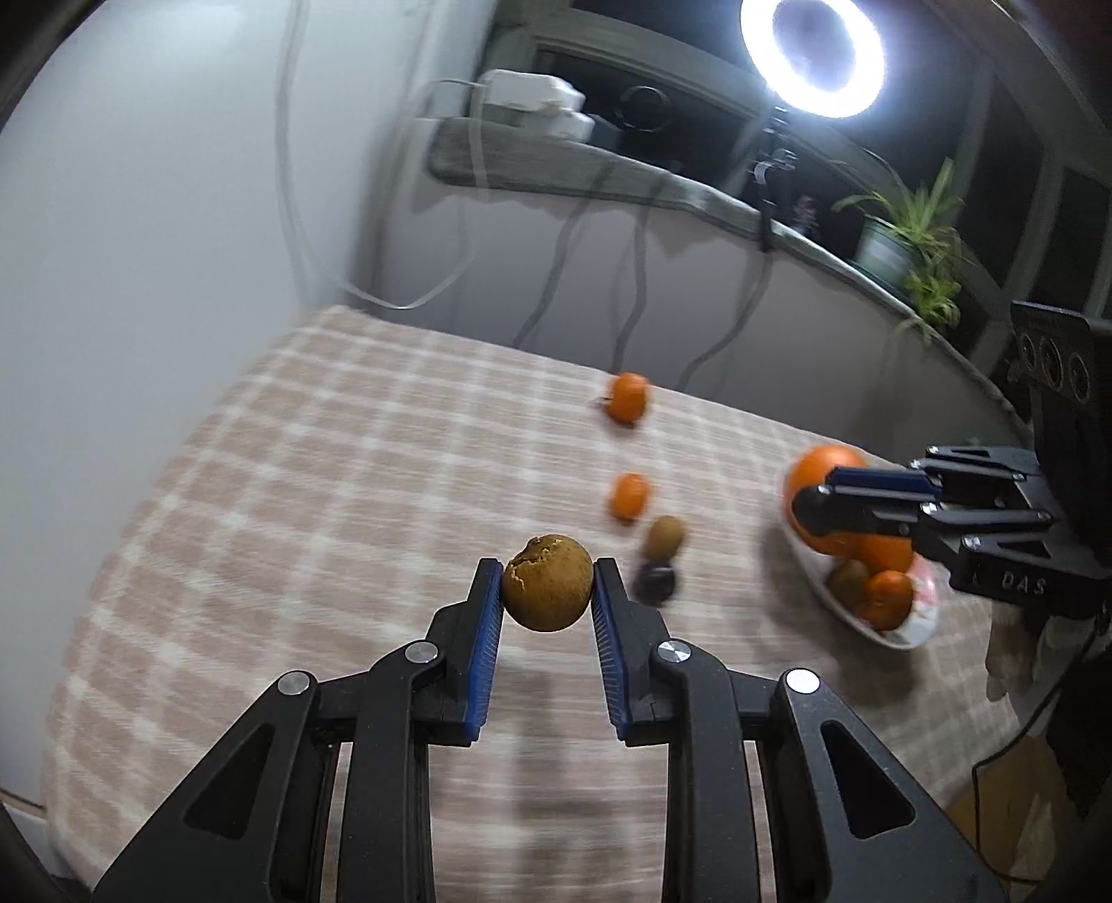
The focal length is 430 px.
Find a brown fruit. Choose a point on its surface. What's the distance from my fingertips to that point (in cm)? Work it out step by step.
Where the fingertips would meet: at (546, 572), depth: about 13.1 cm
Brown fruit: at (546, 581), depth: about 10.5 cm
Ahead = object depth - fingertip depth = 10.5 - 13.1 = -2.6 cm
Right of the fingertips: about 0.0 cm
Down from the fingertips: about -0.4 cm
Straight-line distance = sqrt(ahead^2 + right^2 + down^2) = sqrt((-2.6)^2 + 0.0^2 + (-0.4)^2) = 2.6 cm
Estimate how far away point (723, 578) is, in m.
0.233
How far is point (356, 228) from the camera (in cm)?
38.1
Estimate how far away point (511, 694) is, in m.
0.154
